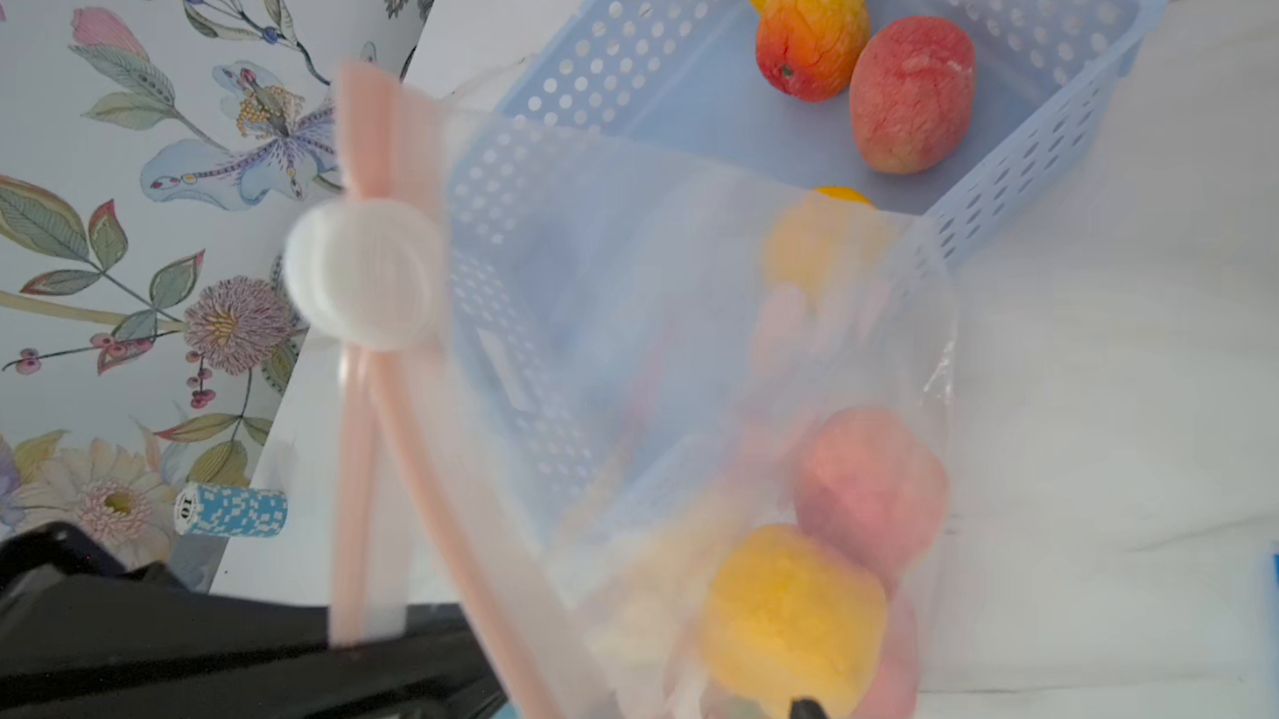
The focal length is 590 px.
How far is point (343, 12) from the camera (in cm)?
57.1
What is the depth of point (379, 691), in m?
0.092
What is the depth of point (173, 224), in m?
0.516
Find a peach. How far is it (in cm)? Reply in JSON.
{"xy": [912, 78], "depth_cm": 28.1}
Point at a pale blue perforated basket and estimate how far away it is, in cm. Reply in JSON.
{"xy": [643, 70], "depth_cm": 39.6}
